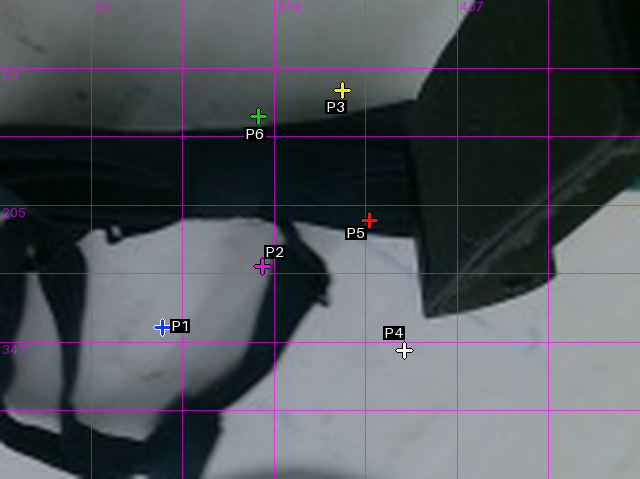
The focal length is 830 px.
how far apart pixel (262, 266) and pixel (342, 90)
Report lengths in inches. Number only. 1.9
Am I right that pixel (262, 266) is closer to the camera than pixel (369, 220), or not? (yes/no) no
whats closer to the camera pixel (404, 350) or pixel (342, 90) pixel (342, 90)
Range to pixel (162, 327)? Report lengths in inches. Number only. 8.4
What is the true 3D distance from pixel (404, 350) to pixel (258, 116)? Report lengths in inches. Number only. 3.3
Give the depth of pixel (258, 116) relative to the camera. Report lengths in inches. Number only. 8.0
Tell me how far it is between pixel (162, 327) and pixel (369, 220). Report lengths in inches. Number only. 2.5
